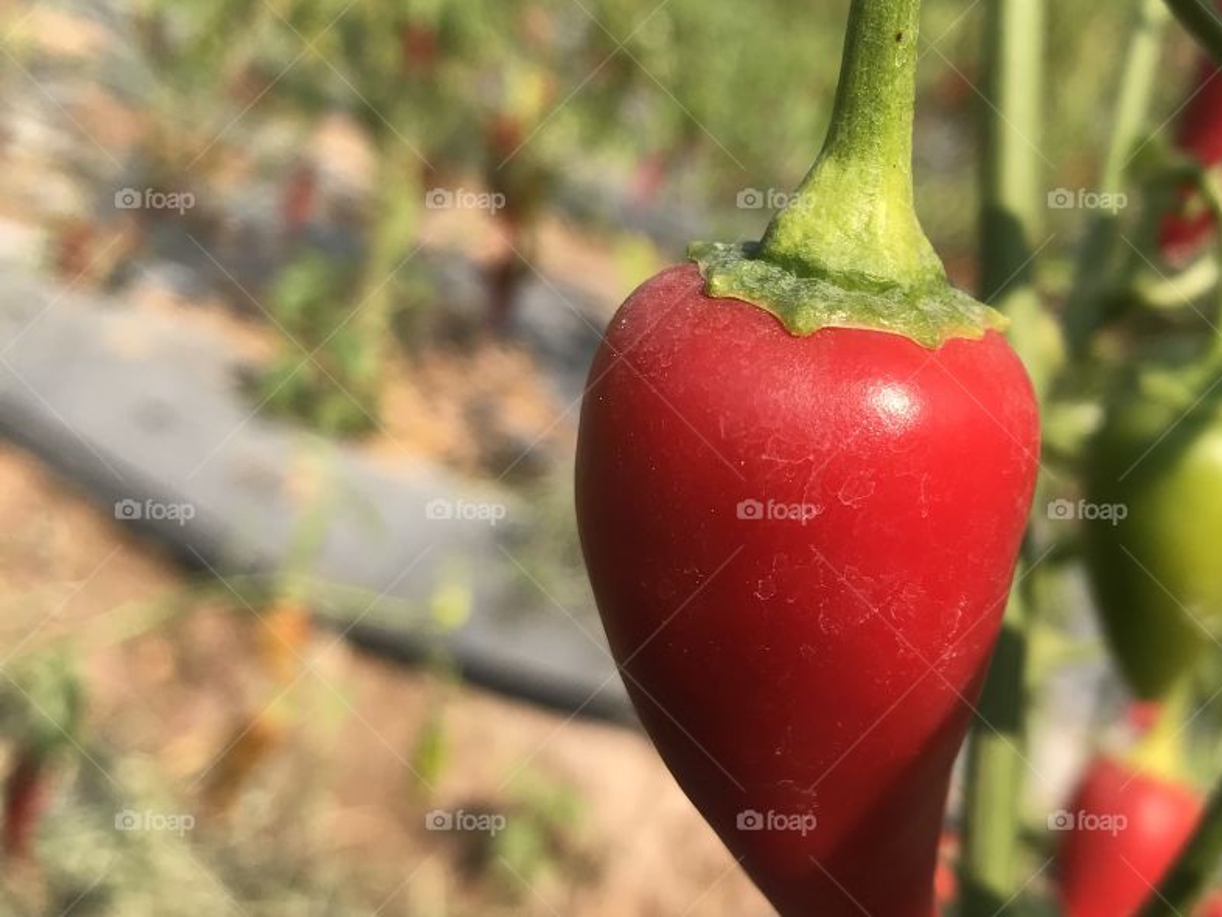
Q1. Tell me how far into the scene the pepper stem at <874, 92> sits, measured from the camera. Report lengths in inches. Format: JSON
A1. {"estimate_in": 7.1}

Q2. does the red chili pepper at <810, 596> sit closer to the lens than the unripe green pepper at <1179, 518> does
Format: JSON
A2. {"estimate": true}

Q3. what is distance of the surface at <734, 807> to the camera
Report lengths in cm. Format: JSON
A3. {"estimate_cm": 18.6}

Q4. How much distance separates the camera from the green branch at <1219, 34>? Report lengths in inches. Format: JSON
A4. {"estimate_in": 7.5}

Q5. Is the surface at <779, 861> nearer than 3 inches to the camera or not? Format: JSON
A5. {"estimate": false}

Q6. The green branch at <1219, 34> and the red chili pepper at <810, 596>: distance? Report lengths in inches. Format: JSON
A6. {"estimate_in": 2.0}

